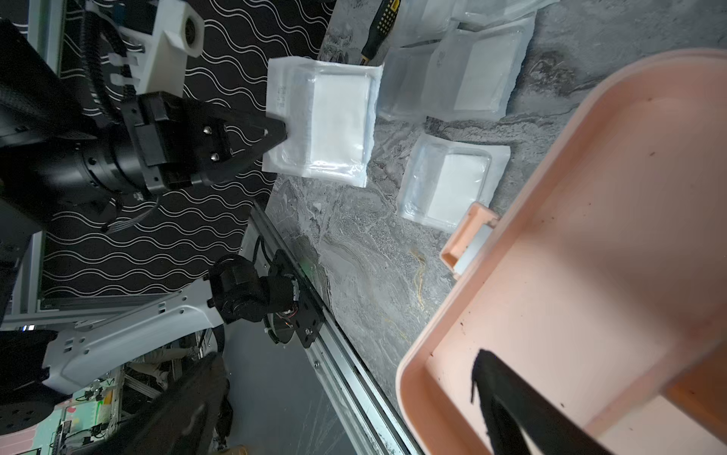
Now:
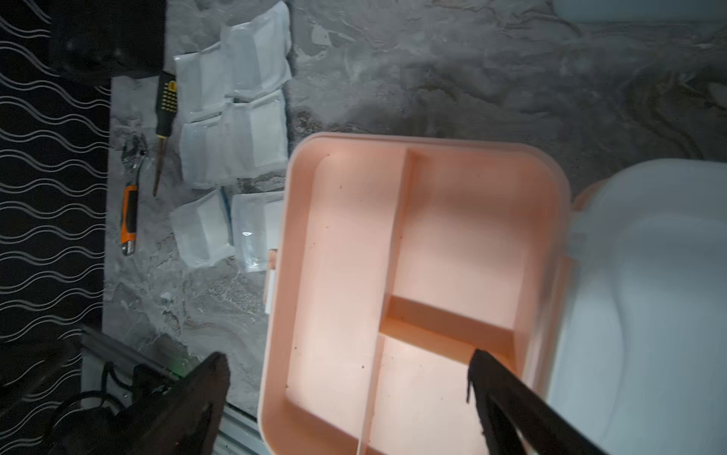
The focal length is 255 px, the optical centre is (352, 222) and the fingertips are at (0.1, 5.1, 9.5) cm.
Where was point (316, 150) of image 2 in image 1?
[632, 85]
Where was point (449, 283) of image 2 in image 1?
out of view
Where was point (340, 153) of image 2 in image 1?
[675, 100]
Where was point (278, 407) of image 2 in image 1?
[417, 372]
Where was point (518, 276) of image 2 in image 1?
out of view
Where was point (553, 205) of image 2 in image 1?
out of view
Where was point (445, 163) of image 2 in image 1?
out of view
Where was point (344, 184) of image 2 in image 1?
[662, 150]
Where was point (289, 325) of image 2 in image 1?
[468, 297]
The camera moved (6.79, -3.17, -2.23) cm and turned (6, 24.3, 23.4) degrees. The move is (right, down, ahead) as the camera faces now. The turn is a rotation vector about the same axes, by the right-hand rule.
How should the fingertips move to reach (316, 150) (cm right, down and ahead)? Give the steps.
Same point in image 1: (632, 85)
Lens distortion: small
With the camera's turn undone = (632, 85) rotated by (-6, -24.3, -23.4) degrees = (411, 91)
Parallax in x = 411 - 316 = 95 px
Pixels from centre = 411 - 352 = 59 px
Depth = (focal length * move right - pixels from centre * move ahead) / parallax = (255 * 6.79 - 59 * (-2.23)) / 95 = (1731.45 - (-131.57)) / 95 = 1863.02 / 95 = 19.6 cm
Right of the camera ≈ -2.7 cm
Down from the camera ≈ -5.2 cm
From the fingertips = (right, down, depth) - fingertips = (-2.7, -5.2, 19.6) - (0.1, 5.1, 9.5) = (-2.8, -10.3, 10.1) cm
If I closed now, would that point be between the fingertips? no
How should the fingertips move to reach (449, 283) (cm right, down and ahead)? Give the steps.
Same point in image 1: out of view, so can't triangulate
Depth ≈ 16.0 cm
Right of the camera ≈ 6.1 cm
Down from the camera ≈ 3.6 cm
From the fingertips = (right, down, depth) - fingertips = (6.1, 3.6, 16.0) - (0.1, 5.1, 9.5) = (6.0, -1.5, 6.5) cm
If I closed now, would that point be between the fingertips? no
